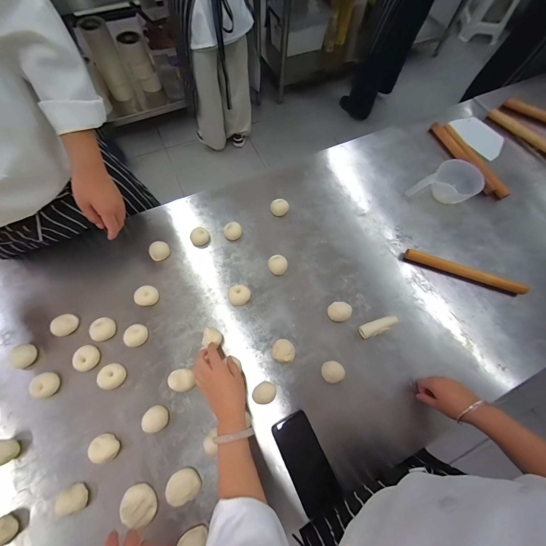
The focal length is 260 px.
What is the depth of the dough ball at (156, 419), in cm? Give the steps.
Edge pixels: (155, 405), (155, 433)
Physical span ≈ 5.6 cm
Apparent span = 433 - 405 = 28 px
Distance from the camera = focal length · physical span / apparent span = 260 · 5.6 / 28 = 52.0 cm
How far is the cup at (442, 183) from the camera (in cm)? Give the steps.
Edge pixels: (405, 195), (485, 181)
Physical span ≈ 22.3 cm
Apparent span = √((485 - 405)² + (195 - 181)²) = 81 px
Distance from the camera = focal length · physical span / apparent span = 260 · 22.3 / 81 = 71.6 cm
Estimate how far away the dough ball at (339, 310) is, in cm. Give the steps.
Edge pixels: (326, 312), (352, 312)
Physical span ≈ 6.1 cm
Apparent span = 352 - 326 = 26 px
Distance from the camera = focal length · physical span / apparent span = 260 · 6.1 / 26 = 61.0 cm
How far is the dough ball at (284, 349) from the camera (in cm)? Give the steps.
Edge pixels: (283, 338), (283, 363)
Physical span ≈ 5.6 cm
Apparent span = 363 - 338 = 25 px
Distance from the camera = focal length · physical span / apparent span = 260 · 5.6 / 25 = 58.2 cm
